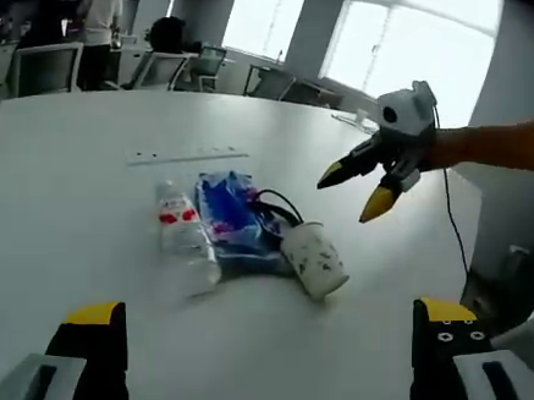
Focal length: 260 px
To grasp the white paper cup at (x=307, y=247), the gripper must open about 5.4 centimetres.
